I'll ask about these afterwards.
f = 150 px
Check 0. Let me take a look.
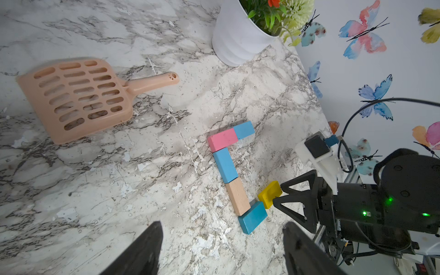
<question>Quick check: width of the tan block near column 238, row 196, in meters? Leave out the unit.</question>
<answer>0.033</answer>
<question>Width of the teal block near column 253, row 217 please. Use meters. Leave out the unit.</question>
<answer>0.035</answer>
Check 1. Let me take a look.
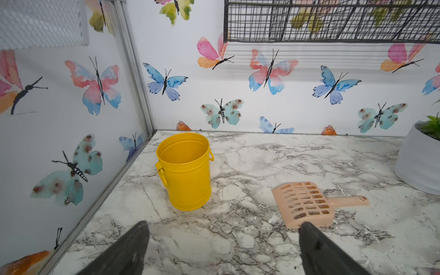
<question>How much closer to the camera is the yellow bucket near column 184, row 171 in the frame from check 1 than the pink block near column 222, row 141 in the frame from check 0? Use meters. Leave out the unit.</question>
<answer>0.044</answer>
